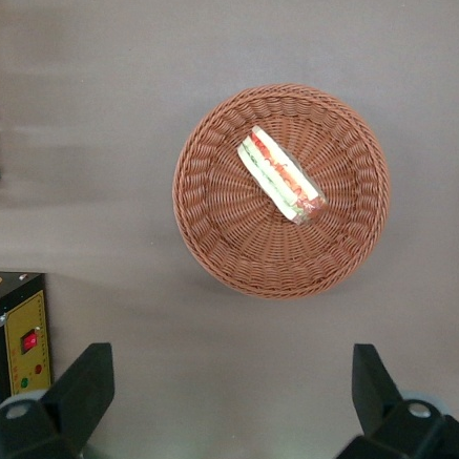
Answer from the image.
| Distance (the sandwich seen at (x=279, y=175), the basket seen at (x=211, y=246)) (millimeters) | 158 |
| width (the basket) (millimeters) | 292 |
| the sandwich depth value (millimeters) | 504 |
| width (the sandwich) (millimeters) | 52 |
